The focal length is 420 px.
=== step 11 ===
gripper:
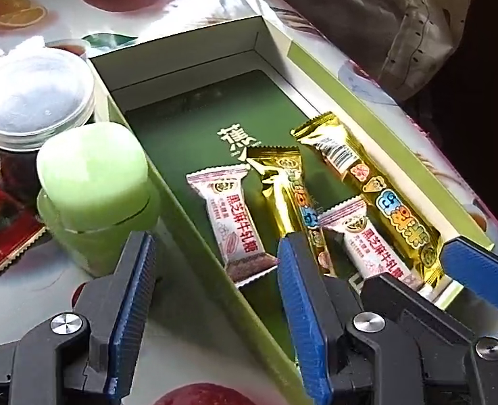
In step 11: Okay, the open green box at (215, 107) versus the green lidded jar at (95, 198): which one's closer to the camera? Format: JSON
{"estimate": "green lidded jar"}
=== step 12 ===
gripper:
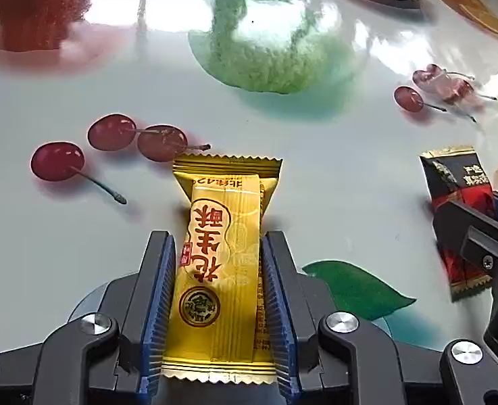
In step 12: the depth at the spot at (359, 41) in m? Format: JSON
{"estimate_m": 0.222}
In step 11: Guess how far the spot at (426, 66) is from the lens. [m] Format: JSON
{"estimate_m": 0.602}
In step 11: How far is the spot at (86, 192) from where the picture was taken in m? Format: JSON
{"estimate_m": 0.159}
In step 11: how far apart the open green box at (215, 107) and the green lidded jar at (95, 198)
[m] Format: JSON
{"estimate_m": 0.146}
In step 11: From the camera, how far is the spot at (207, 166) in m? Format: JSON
{"estimate_m": 0.256}
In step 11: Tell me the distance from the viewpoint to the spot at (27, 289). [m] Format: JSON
{"estimate_m": 0.191}
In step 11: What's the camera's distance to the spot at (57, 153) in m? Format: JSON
{"estimate_m": 0.167}
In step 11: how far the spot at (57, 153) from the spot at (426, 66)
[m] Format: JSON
{"estimate_m": 0.604}
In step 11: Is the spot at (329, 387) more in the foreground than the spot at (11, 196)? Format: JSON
{"estimate": true}
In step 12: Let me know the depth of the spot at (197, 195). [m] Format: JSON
{"estimate_m": 0.129}
